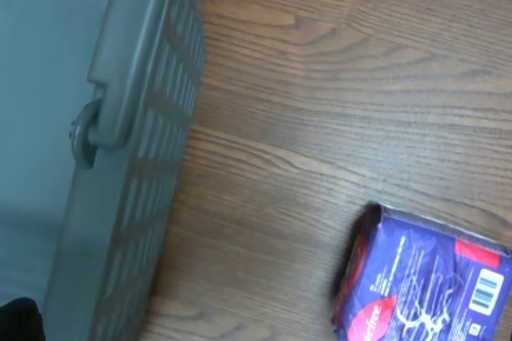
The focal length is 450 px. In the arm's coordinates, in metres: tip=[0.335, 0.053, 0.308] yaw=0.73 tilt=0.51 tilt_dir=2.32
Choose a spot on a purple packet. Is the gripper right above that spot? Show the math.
Purple packet: pixel (431, 274)
Where the gripper would land: (272, 220)
Error right in the picture ≈ 0.124 m
Error up in the picture ≈ -0.036 m
Picture right, in the arm's axes = (cos(yaw), sin(yaw)) = (cos(0.73), sin(0.73)) = (0.745, 0.667)
Picture up, in the arm's axes = (-sin(yaw), cos(yaw)) = (-0.667, 0.745)
Move = error right × picture right + error up × picture up = 0.124 × (0.745, 0.667) + (-0.036) × (-0.667, 0.745) = (0.116, 0.056) m
New position = tip + move = (0.335, 0.053) + (0.116, 0.056) = (0.451, 0.109) m
Distance to move = √(0.116² + 0.056²) = 0.129 m
Lined up (within 0.02 m)? 0.129 ≥ 0.02, so no
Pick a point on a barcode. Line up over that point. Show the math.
Barcode: pixel (490, 280)
Where the gripper would land: (272, 220)
Error right in the picture ≈ 0.170 m
Error up in the picture ≈ -0.041 m
Picture right, in the arm's axes = (cos(yaw), sin(yaw)) = (cos(0.73), sin(0.73)) = (0.745, 0.667)
Picture up, in the arm's axes = (-sin(yaw), cos(yaw)) = (-0.667, 0.745)
Move = error right × picture right + error up × picture up = 0.170 × (0.745, 0.667) + (-0.041) × (-0.667, 0.745) = (0.154, 0.083) m
New position = tip + move = (0.335, 0.053) + (0.154, 0.083) = (0.489, 0.136) m
Distance to move = √(0.154² + 0.083²) = 0.175 m
Lined up before moving (within 0.02 m)? 0.175 ≥ 0.02, so no
